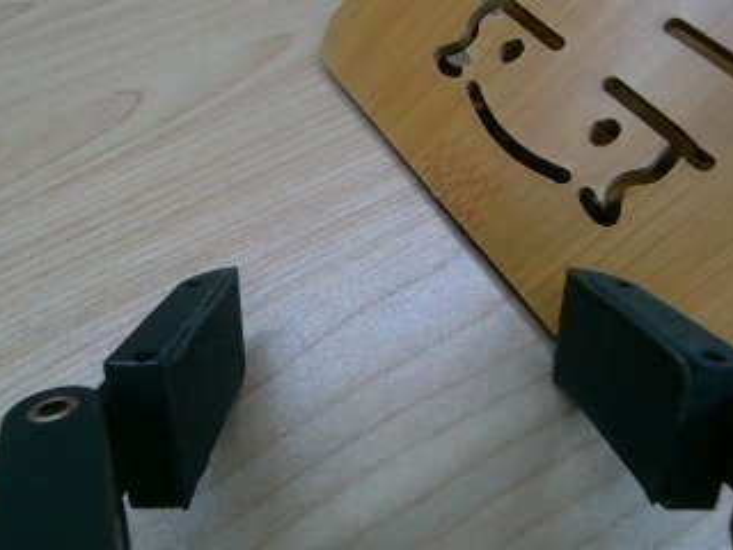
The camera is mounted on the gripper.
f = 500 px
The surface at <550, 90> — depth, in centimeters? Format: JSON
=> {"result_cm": 11.8}
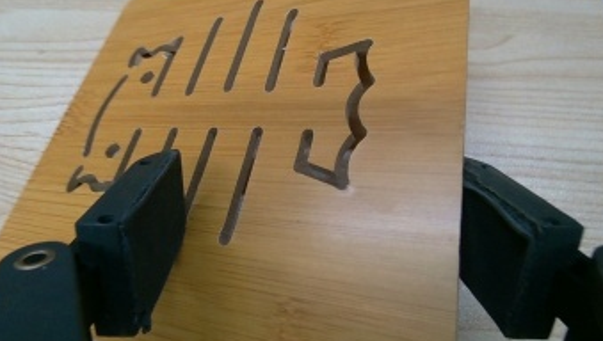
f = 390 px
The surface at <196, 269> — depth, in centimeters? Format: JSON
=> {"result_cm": 9.0}
